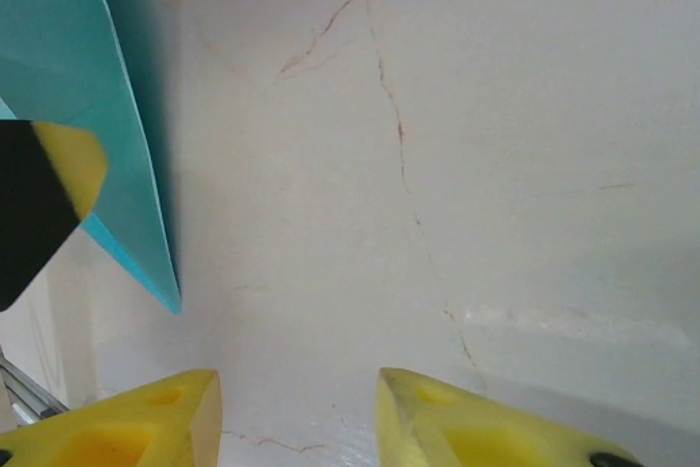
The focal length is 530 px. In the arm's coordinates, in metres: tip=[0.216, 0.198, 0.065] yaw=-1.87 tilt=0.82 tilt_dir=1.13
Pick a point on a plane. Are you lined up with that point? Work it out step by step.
Plane: pixel (38, 29)
Spot straight below the gripper: (464, 287)
Offset right in the image ≈ -0.158 m
Offset up in the image ≈ 0.056 m
Image right, in the arm's axes = (cos(yaw), sin(yaw)) = (cos(-1.87), sin(-1.87)) = (-0.295, -0.956)
Image up, in the arm's axes = (-sin(yaw), cos(yaw)) = (0.956, -0.295)
Move = offset right × image right + offset up × image up = -0.158 × (-0.295, -0.956) + 0.056 × (0.956, -0.295) = (0.100, 0.135) m
Target = tip + move = (0.216, 0.198) + (0.100, 0.135) = (0.316, 0.333) m
Length of the move = √(0.100² + 0.135²) = 0.168 m
Lined up (within 0.02 m)? 0.168 ≥ 0.02, so no
